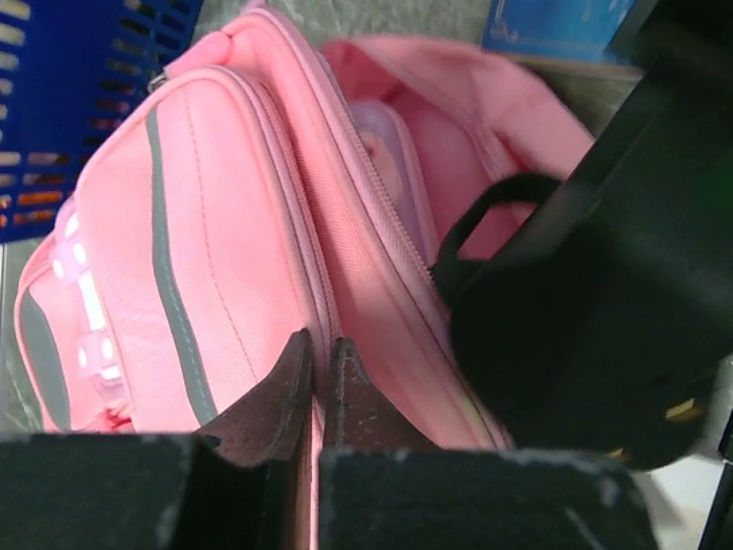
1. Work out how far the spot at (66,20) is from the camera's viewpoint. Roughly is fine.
about 35 centimeters
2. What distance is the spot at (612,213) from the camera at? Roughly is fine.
about 10 centimeters
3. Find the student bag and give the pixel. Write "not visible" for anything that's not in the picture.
(193,229)
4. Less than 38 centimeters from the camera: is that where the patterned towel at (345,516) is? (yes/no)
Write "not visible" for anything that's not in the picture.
not visible
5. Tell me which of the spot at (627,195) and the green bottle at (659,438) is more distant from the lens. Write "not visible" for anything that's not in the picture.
not visible
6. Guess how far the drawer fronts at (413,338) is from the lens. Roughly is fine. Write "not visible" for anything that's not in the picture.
not visible
